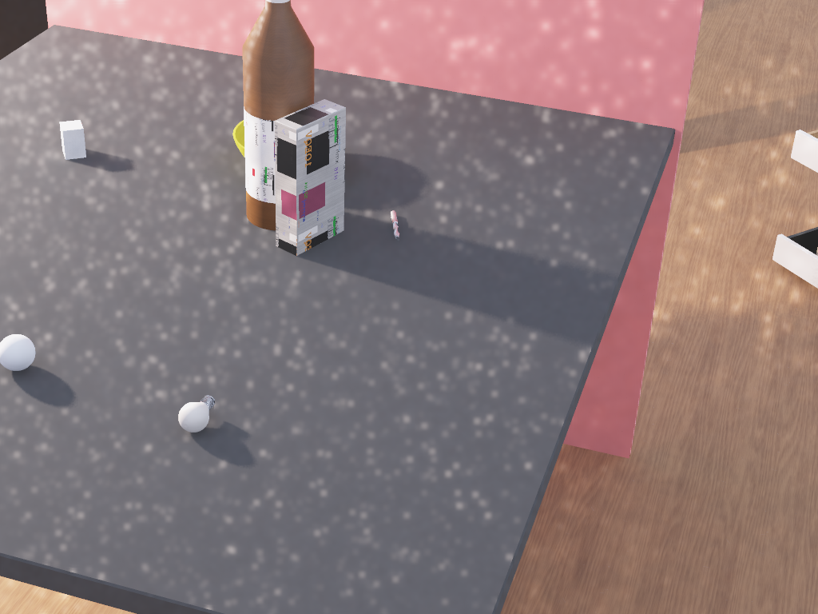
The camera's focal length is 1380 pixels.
Looking through the camera, the box at pixel (310,176) is about 1.69 m away.
Looking through the camera, the bulb at pixel (196,414) is about 1.40 m away.
Looking through the camera, the point at (147,443) is about 1.40 m away.
Looking through the camera, the ball at pixel (17,352) is about 1.48 m away.
Looking through the camera, the point at (244,273) is about 1.69 m away.
Looking through the camera, the block at pixel (73,139) is about 1.91 m away.
From the viewpoint of this photo, the point at (727,560) is 2.22 m away.
Checking the point at (347,162) against the point at (317,565), the farther from the camera turns out to be the point at (347,162).
